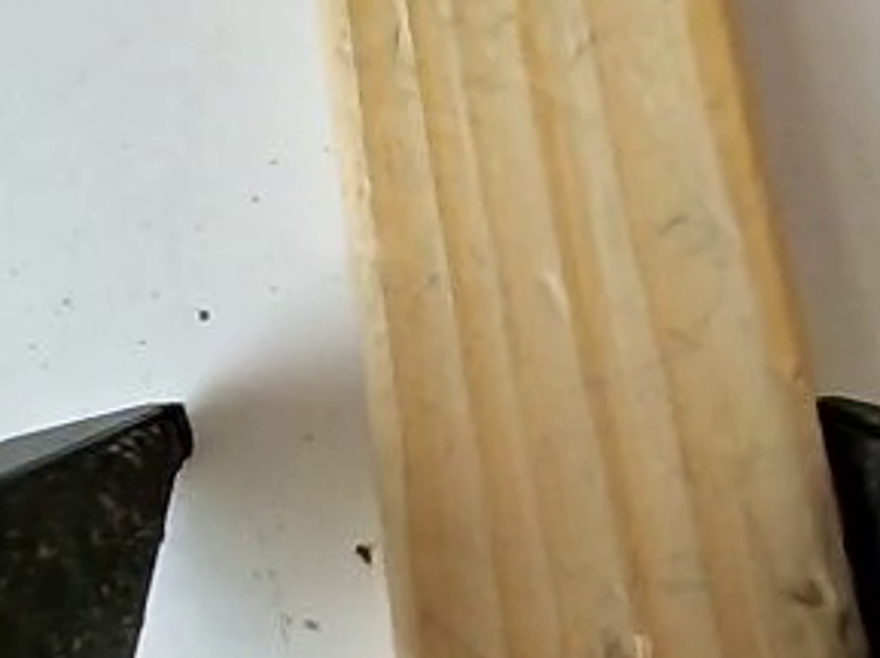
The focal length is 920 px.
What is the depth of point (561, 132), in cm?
9.5
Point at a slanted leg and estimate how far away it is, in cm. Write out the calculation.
Pixel: (577, 345)
Opposite edges: (364, 331), (784, 280)
Size in pixels = √((784 - 364)² + (331 - 280)²) = 423 px
Physical size ≈ 4.2 cm
Distance from the camera = focal length × physical size / size in pixels = 920 × 4.2 / 423 = 9.1 cm
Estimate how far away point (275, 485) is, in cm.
10.2
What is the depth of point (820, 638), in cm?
8.2
